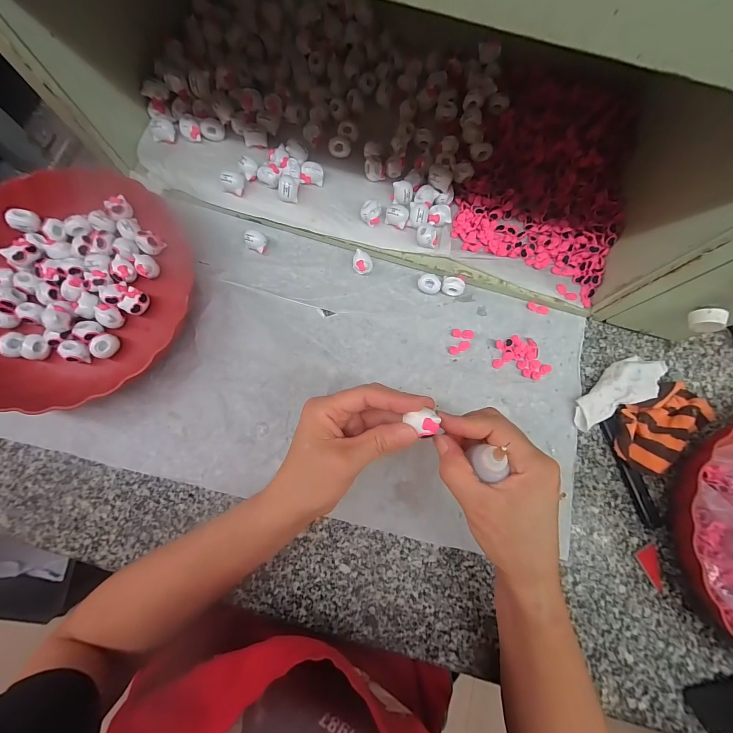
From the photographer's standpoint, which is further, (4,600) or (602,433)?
(4,600)

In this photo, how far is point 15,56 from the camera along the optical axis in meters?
0.251

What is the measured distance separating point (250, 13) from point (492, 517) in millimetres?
588

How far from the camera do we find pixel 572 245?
0.361 metres

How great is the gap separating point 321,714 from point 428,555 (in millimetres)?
152

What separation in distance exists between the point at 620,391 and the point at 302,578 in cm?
37.3

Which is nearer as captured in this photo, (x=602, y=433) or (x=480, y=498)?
(x=480, y=498)

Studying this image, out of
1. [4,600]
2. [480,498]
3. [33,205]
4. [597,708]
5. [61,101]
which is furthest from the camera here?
[4,600]

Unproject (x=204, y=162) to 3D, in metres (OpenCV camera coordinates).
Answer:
(-0.184, -0.232, 0.364)

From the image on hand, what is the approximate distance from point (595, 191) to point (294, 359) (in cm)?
39.7

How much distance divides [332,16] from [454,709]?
860mm

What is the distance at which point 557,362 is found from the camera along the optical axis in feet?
1.185

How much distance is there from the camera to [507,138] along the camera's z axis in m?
0.388

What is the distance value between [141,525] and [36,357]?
0.203 m

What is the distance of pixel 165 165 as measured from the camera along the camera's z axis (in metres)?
0.363

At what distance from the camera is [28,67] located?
260 mm

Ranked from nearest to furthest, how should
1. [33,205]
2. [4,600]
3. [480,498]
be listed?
1. [480,498]
2. [33,205]
3. [4,600]

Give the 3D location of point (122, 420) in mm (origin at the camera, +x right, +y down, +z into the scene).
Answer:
(-250, 56, 328)

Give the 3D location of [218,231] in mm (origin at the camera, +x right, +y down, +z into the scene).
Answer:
(-172, -157, 372)

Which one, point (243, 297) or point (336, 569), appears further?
point (243, 297)

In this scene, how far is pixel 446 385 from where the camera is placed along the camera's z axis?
1.141ft

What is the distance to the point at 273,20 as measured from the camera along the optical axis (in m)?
0.392

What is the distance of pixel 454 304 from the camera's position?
14.43 inches
